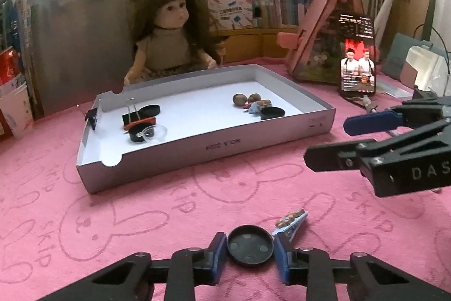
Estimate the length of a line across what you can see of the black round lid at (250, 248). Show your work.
True size ≈ 3.0 cm
Edge pixels: (250, 224), (250, 267)
Size in pixels = 267 - 224 = 43 px
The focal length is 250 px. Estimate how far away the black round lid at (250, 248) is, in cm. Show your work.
Depth = focal length * true size / size in pixels = 250 * 3.0 / 43 = 17.4 cm
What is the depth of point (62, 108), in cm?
38.6
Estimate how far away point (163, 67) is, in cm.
41.8
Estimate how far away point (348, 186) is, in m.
0.23
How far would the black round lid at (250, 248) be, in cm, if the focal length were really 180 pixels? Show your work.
Depth = focal length * true size / size in pixels = 180 * 3.0 / 43 = 12.6 cm
